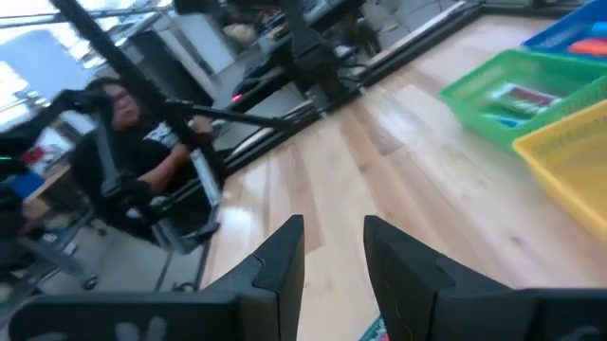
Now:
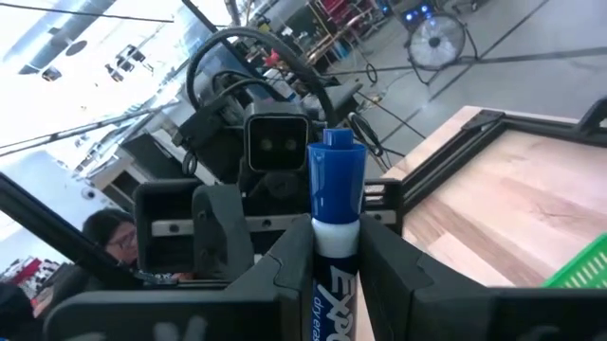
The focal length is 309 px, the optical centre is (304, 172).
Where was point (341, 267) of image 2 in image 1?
moved
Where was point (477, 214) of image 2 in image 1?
[436, 70]
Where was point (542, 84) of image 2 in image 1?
hidden
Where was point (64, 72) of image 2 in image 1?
out of view
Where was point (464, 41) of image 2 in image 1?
out of view
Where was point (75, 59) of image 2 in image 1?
out of view
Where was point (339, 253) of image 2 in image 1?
moved
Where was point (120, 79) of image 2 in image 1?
out of view
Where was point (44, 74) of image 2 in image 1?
out of view
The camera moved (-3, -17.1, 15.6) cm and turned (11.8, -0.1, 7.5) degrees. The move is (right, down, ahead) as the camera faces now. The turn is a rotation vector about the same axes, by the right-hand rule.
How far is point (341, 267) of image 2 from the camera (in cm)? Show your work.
Match in image 1: it moved, so can't triangulate
Estimated depth ≈ 9.1 cm
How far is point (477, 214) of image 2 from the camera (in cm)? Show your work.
Match in image 1: (436, 70)
Lens distortion: small
Corrected for the turn = (436, 70) rotated by (-11.8, 0.1, -7.5) degrees = (420, 121)
Disparity in y = 121 − 214 = -93 px
Pixels from centre = 121 − 172 = -51 px
Depth = (focal length × move down − pixels from centre × move ahead) / disparity = (309 × (-17.1) − (-51) × 15.6) / (-93) = (-5283.9 − (-795.6)) / (-93) = -4488.3 / (-93) = 48.3 cm
